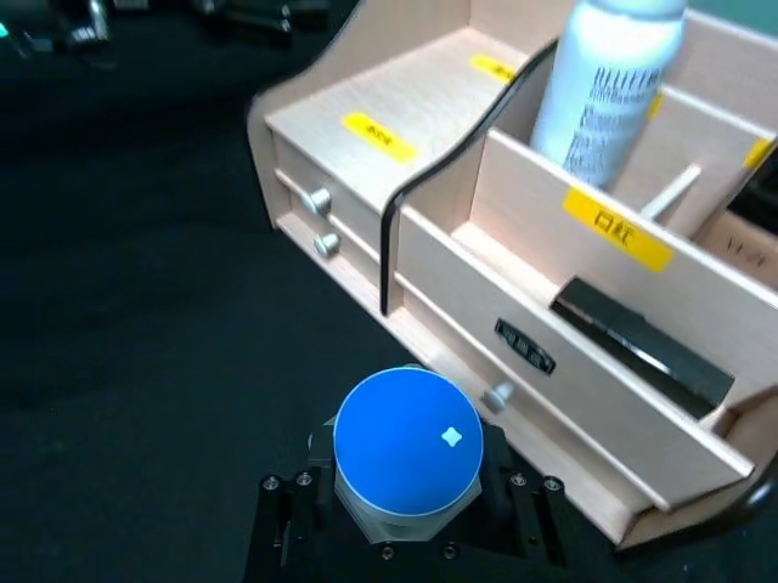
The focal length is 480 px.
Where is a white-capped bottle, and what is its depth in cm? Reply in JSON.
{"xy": [620, 45], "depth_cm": 17.2}
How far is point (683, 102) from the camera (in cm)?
20.9
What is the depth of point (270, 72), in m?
0.455
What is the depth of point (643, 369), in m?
0.203
